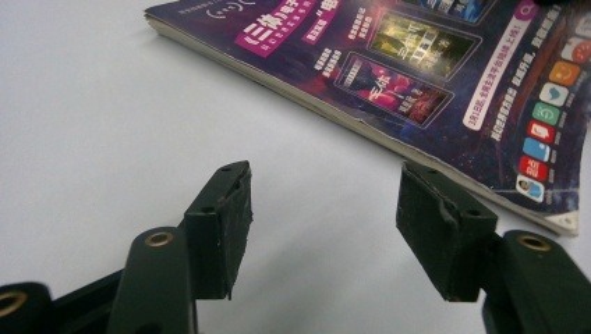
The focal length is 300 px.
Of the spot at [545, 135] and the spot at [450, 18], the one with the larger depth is the spot at [450, 18].
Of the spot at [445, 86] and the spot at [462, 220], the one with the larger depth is the spot at [445, 86].
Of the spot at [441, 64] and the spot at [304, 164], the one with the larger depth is the spot at [441, 64].
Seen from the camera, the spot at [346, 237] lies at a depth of 5.3 inches.
